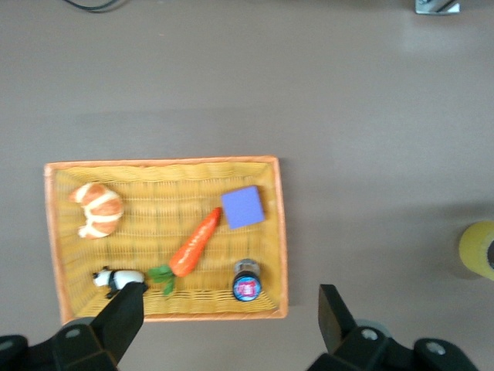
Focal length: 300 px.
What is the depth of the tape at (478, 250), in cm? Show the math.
True size: about 9.5 cm
Edges: (476, 222), (476, 273)
Apparent size = 273 - 222 = 51 px
Depth = focal length * true size / apparent size = 300 * 9.5 / 51 = 55.9 cm
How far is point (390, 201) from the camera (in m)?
0.579
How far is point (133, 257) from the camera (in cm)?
56.9
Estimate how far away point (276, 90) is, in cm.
56.1
